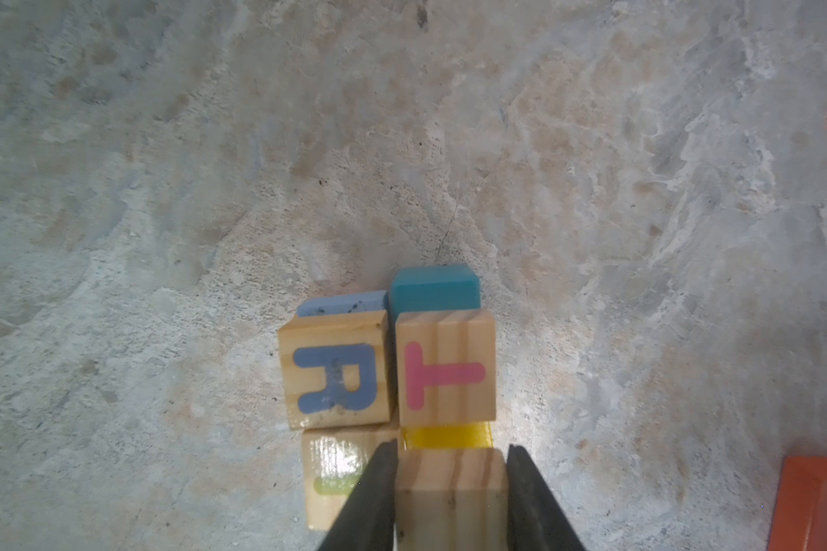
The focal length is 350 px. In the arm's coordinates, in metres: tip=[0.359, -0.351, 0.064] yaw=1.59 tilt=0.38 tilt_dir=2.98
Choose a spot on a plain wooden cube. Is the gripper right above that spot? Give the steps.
Plain wooden cube: at (451, 500)
Spot straight below the gripper: (445, 462)
Error right in the image ≈ 0.000 m
Error up in the image ≈ 0.002 m
Image right, in the arm's axes = (cos(yaw), sin(yaw)) = (cos(1.59), sin(1.59)) = (-0.019, 1.000)
Image up, in the arm's axes = (-sin(yaw), cos(yaw)) = (-1.000, -0.019)
Move = error right × image right + error up × image up = 0.000 × (-0.019, 1.000) + 0.002 × (-1.000, -0.019) = (-0.002, 0.000) m
Goal = tip + move = (0.359, -0.351) + (-0.002, 0.000) = (0.357, -0.351) m
Length of the move = √((-0.002)² + 0.000²) = 0.002 m
Lined up (within 0.02 m)? 0.002 < 0.02, so yes
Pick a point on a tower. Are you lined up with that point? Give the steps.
Tower: at (340, 382)
Spot straight below the gripper: (445, 462)
Error right in the image ≈ -0.031 m
Error up in the image ≈ 0.017 m
Image right, in the arm's axes = (cos(yaw), sin(yaw)) = (cos(1.59), sin(1.59)) = (-0.019, 1.000)
Image up, in the arm's axes = (-sin(yaw), cos(yaw)) = (-1.000, -0.019)
Move = error right × image right + error up × image up = -0.031 × (-0.019, 1.000) + 0.017 × (-1.000, -0.019) = (-0.016, -0.031) m
Goal = tip + move = (0.359, -0.351) + (-0.016, -0.031) = (0.343, -0.382) m
Length of the move = √((-0.016)² + (-0.031)²) = 0.035 m
Lined up (within 0.02 m)? 0.035 ≥ 0.02, so no
